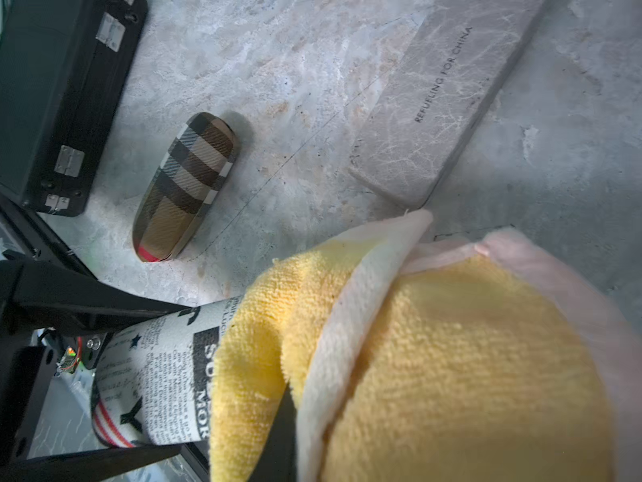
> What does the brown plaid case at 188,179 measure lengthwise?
16.6 cm
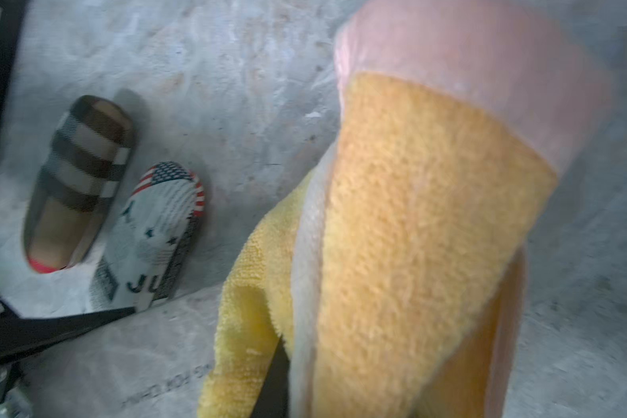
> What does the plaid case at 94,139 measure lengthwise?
15.8 cm
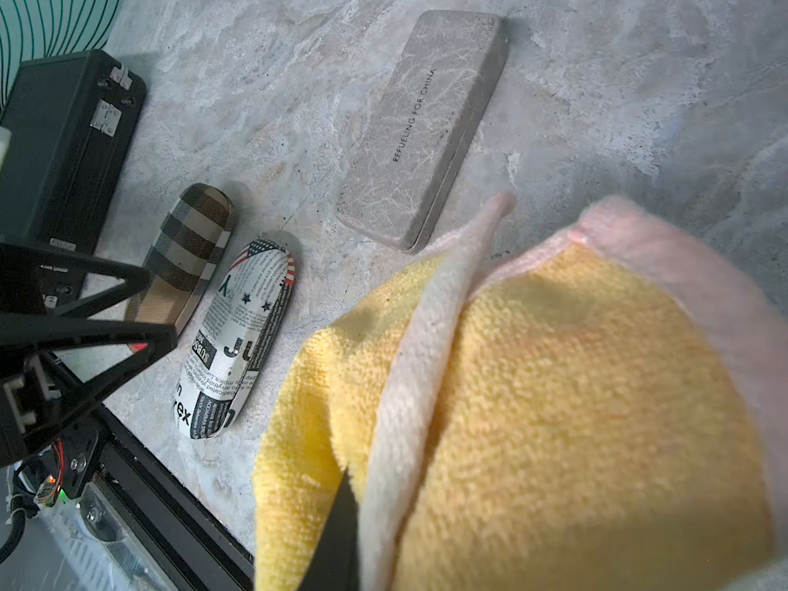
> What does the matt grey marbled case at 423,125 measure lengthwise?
16.5 cm
